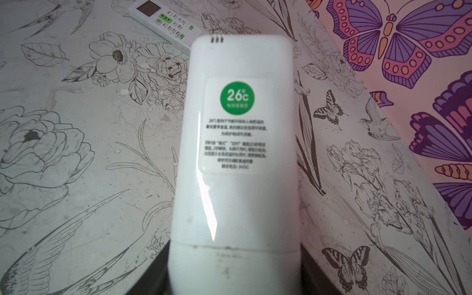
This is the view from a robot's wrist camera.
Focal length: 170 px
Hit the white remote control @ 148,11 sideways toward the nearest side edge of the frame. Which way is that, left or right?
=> left
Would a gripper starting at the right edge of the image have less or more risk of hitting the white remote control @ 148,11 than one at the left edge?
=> less
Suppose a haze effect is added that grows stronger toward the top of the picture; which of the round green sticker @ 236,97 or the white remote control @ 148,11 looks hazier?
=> the white remote control
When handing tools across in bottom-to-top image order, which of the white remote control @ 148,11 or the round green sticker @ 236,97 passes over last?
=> the white remote control
